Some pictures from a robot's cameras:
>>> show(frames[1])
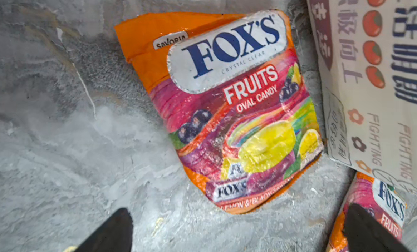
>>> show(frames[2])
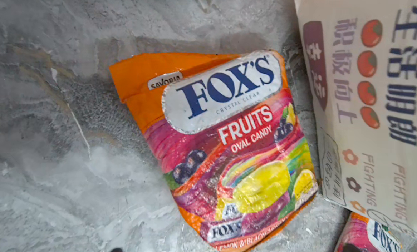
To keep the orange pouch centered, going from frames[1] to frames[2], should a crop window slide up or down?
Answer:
Down.
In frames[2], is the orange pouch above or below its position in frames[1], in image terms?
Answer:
Below.
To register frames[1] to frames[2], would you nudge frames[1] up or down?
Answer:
Down.
